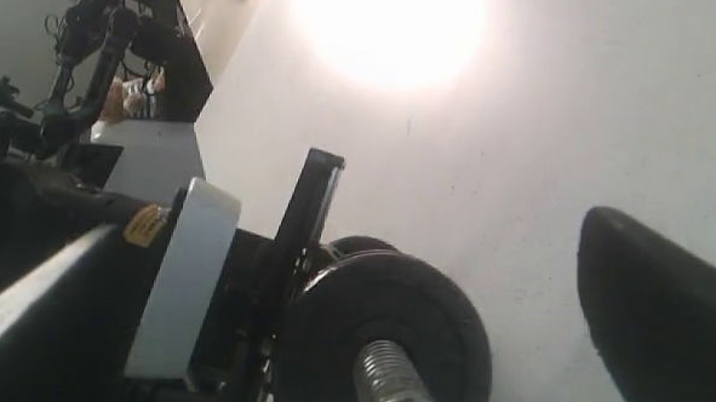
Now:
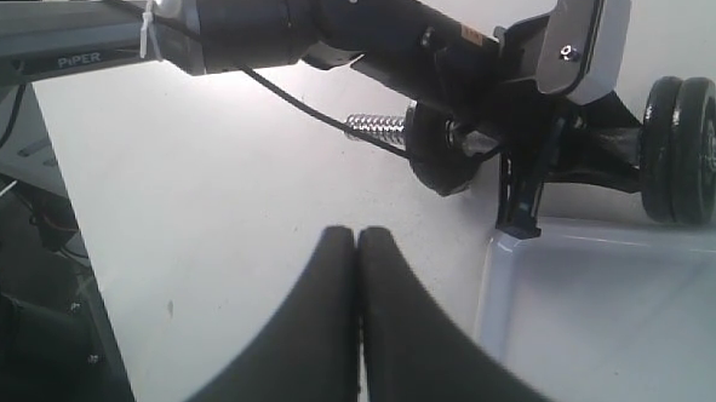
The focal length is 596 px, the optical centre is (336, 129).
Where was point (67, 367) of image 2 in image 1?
out of view
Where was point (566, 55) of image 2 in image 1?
moved
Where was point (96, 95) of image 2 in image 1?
[242, 149]
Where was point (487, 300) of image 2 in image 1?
hidden
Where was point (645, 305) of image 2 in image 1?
out of view
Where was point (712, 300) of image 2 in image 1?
out of view
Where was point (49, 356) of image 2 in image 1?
out of view
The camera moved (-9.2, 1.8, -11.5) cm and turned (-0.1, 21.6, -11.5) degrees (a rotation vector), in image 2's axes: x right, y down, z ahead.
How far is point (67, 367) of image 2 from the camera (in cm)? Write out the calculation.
In image 1: out of view, so can't triangulate
Depth ≈ 56.3 cm
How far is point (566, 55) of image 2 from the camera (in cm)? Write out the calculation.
In image 1: it moved, so can't triangulate
Depth ≈ 29.3 cm
